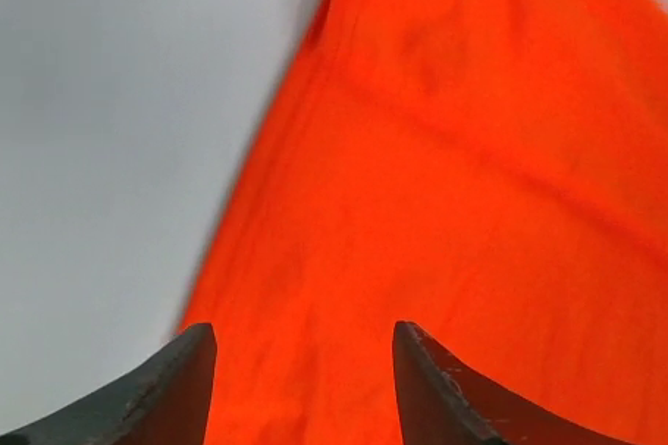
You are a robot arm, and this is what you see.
So if I just push forward from here, do I pass within 50 millimeters of the orange cloth near (502,160)? no
